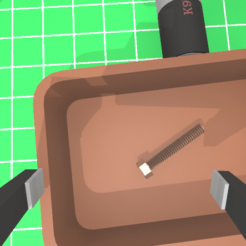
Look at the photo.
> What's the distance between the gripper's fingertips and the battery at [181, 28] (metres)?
approximately 0.105 metres
